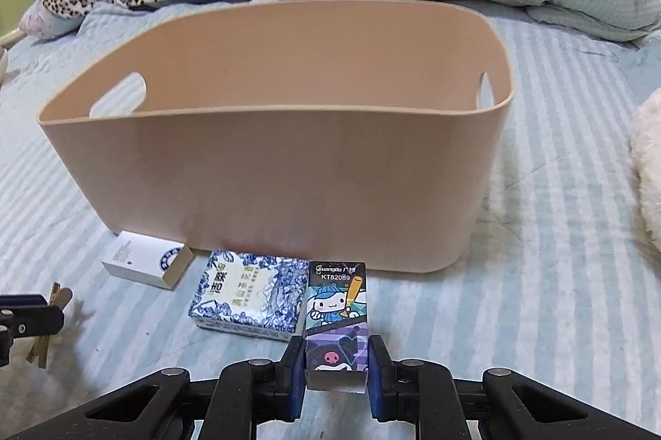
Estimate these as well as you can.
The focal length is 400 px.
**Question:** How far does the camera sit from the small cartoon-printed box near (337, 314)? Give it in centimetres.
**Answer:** about 13.2 cm

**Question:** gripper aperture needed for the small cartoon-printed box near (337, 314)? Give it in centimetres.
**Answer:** about 2.0 cm

